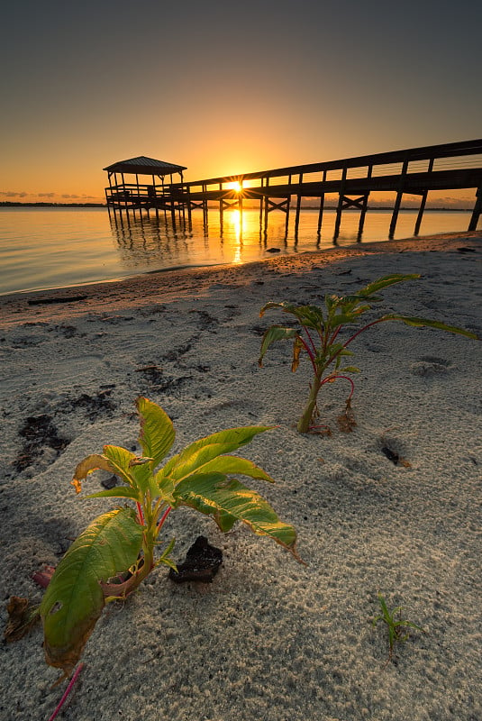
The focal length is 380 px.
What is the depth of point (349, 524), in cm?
45.7
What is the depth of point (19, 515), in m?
0.46
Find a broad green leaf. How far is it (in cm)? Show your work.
Position in the image: (85, 586)
Edges: (47, 661), (124, 508)
Size in pixels = sqrt((124 - 47)^2 + (661 - 508)^2) = 171 px
Real size: about 16.1 cm
Depth = focal length * real size / size in pixels = 380 * 16.1 / 171 = 35.8 cm
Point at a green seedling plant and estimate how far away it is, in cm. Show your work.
Position in the image: (145, 519)
Edges: (42, 622), (269, 427)
Size in pixels = sqrt((269 - 42)^2 + (622 - 427)^2) = 299 px
Real size: about 30.5 cm
Depth = focal length * real size / size in pixels = 380 * 30.5 / 299 = 38.8 cm
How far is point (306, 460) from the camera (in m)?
0.51
